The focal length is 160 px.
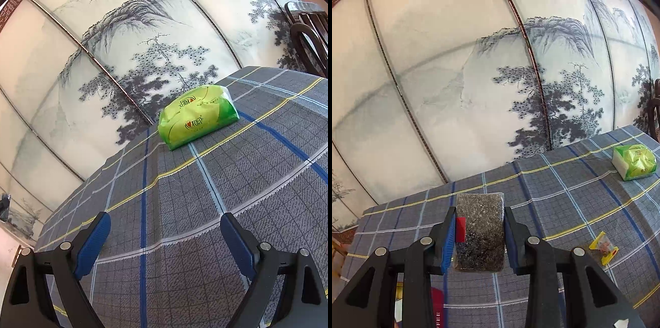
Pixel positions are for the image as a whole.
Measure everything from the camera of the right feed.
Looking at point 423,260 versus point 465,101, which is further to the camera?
point 465,101

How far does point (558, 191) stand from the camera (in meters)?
0.365

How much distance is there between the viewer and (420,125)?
54.0 centimetres

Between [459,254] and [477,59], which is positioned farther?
[477,59]

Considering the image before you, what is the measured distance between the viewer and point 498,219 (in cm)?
10.5

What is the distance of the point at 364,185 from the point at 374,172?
14.7 centimetres

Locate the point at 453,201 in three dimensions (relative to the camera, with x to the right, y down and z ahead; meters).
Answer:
(-0.125, 0.111, 0.438)

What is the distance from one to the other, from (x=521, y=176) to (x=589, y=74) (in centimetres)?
58.1

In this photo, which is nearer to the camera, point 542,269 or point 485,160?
point 542,269

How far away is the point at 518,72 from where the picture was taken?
1.592 feet

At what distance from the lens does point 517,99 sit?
0.539m

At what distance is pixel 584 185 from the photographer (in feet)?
1.162

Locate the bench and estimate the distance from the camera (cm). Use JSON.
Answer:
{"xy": [570, 202], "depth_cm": 32.9}

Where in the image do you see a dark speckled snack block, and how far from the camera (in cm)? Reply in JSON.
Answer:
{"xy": [479, 228], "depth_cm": 10.2}

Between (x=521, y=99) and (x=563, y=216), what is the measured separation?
428 millimetres

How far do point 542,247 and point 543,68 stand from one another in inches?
23.46

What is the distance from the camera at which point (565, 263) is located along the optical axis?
59 millimetres

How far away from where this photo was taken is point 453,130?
573mm

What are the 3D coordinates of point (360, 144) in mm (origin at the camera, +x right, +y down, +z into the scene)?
(-620, -102, 511)
